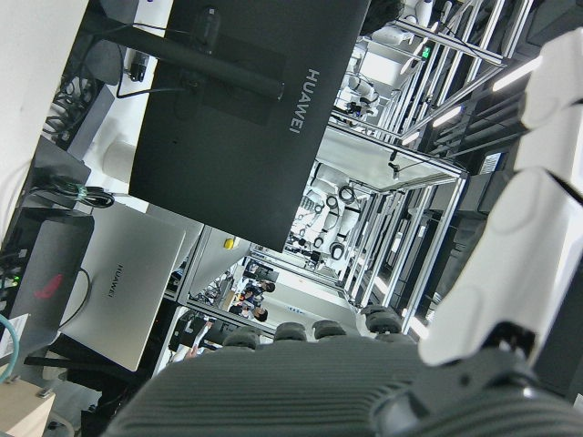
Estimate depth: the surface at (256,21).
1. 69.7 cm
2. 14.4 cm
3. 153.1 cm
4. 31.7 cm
1
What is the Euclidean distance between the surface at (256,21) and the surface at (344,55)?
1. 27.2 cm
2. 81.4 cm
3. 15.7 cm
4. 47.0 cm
3
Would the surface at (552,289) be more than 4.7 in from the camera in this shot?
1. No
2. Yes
1
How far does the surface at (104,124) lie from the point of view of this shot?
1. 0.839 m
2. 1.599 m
1
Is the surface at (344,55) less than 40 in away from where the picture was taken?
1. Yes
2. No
1
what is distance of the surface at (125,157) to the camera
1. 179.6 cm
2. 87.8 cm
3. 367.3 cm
2
